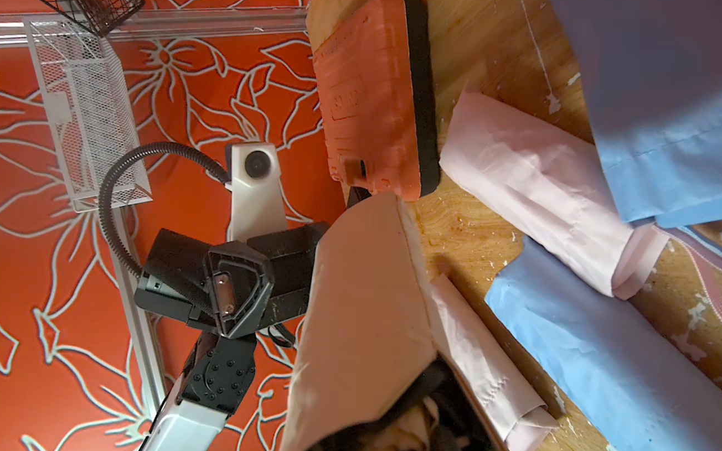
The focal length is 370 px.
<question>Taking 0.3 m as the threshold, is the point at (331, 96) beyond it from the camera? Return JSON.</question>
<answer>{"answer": true}</answer>
